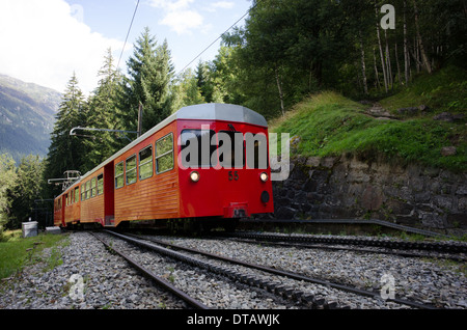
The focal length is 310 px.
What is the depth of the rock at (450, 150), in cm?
687.9
